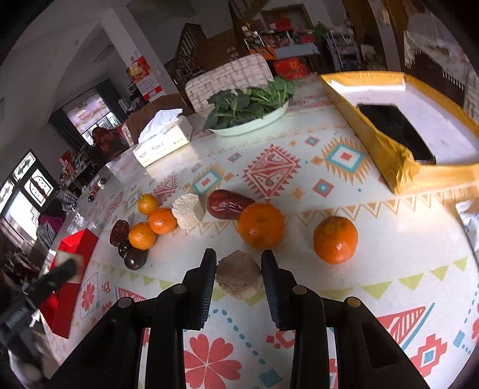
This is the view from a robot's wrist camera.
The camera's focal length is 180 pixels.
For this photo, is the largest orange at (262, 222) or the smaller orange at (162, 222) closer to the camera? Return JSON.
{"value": "largest orange"}
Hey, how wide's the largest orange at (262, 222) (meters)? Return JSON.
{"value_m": 0.036}
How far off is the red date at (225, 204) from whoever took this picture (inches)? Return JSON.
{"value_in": 6.7}
